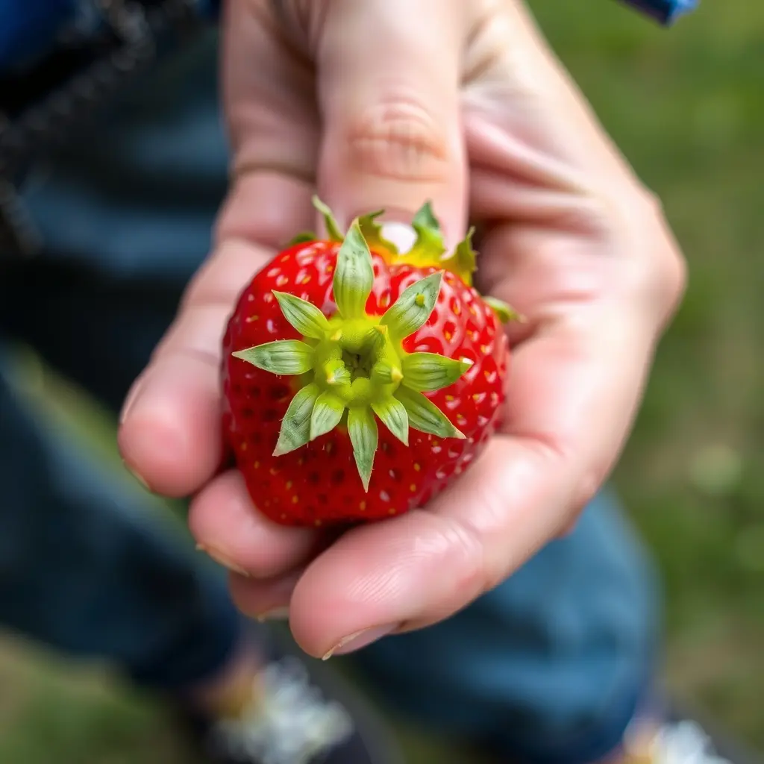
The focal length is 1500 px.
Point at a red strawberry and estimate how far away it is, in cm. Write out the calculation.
Position in the image: (360, 374)
Edge pixels: (274, 518), (441, 239)
Size in pixels = sqrt((441 - 274)^2 + (518 - 239)^2) = 325 px
Actual size ≈ 4.7 cm
Depth = focal length * actual size / size in pixels = 1500 * 4.7 / 325 = 21.7 cm
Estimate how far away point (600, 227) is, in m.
0.267
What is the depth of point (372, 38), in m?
0.248
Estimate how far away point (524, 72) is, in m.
0.271
